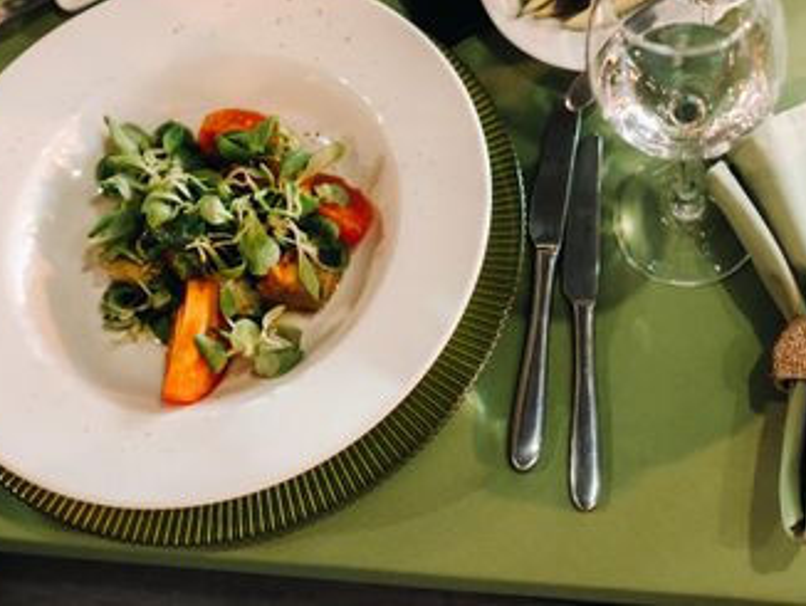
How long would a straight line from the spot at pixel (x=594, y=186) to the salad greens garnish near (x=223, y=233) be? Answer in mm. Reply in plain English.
In the real scene, the spot at pixel (x=594, y=186) and the salad greens garnish near (x=223, y=233) are separated by 204 mm, point to point.
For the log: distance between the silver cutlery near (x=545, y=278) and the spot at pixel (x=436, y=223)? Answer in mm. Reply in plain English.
The distance separating the silver cutlery near (x=545, y=278) and the spot at pixel (x=436, y=223) is roughly 67 mm.
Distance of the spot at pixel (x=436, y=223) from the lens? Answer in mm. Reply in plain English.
Measured from the camera, the spot at pixel (x=436, y=223) is 990 mm away.
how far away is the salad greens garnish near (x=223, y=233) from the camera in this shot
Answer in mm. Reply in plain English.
From the viewpoint of this photo, the salad greens garnish near (x=223, y=233) is 998 mm away.
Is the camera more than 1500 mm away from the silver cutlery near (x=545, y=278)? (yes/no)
No
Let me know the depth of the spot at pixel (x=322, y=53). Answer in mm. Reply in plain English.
The distance from the camera to the spot at pixel (x=322, y=53) is 1069 mm.
